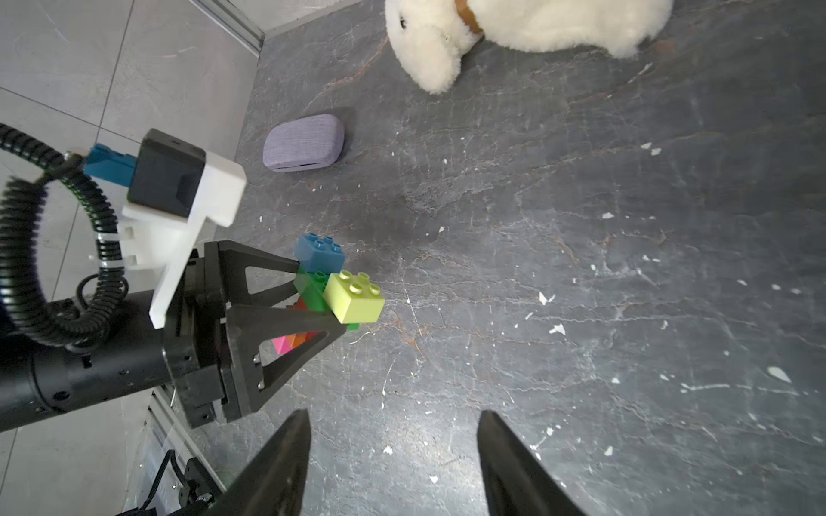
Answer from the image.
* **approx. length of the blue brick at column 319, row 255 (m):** 0.043
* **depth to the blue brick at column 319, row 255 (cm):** 23.5
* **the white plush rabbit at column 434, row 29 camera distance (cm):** 26.2
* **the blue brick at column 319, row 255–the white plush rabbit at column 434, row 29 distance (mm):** 216
